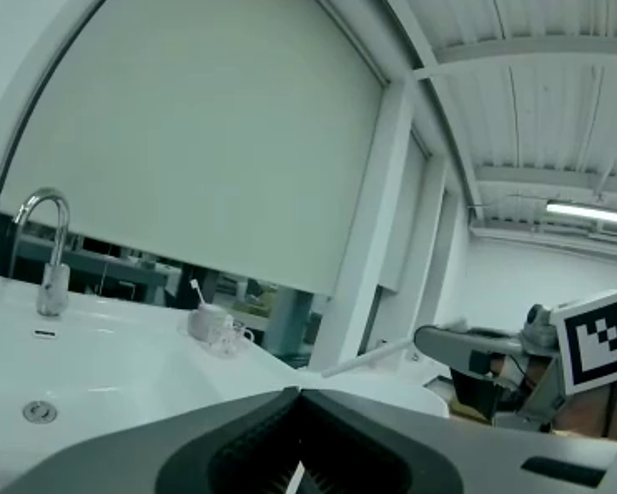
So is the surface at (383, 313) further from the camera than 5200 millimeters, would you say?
nope
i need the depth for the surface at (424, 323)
283 centimeters or so.
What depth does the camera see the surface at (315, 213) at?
Roughly 134 centimeters.
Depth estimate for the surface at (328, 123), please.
Roughly 134 centimeters from the viewpoint.
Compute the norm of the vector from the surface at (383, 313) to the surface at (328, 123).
My estimate is 176 centimeters.
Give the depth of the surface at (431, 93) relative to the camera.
The camera is 201 centimeters from the surface at (431, 93).
